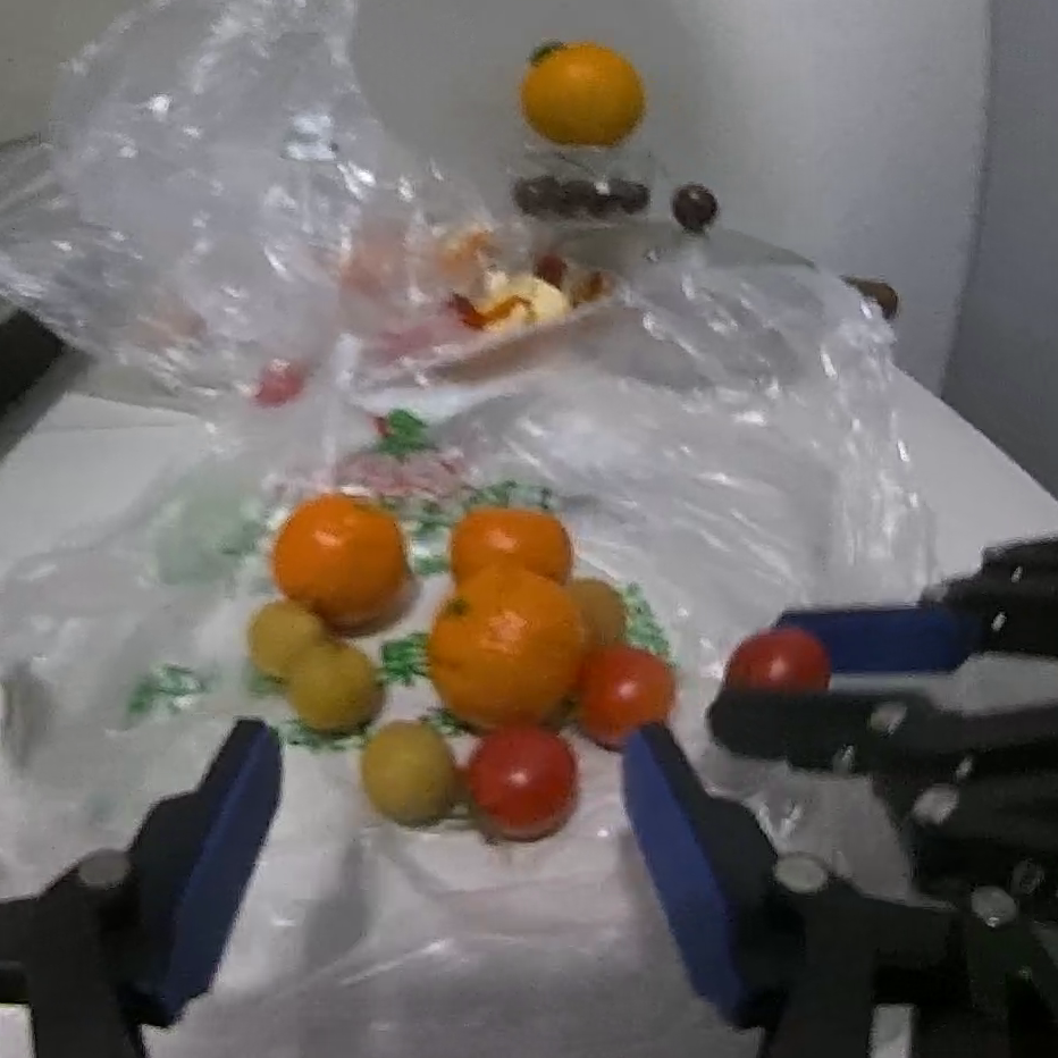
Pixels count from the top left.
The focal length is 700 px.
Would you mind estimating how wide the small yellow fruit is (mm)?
Approximately 24 mm.
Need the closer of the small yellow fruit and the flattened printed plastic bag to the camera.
I'd say the small yellow fruit.
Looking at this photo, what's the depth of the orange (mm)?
About 426 mm.
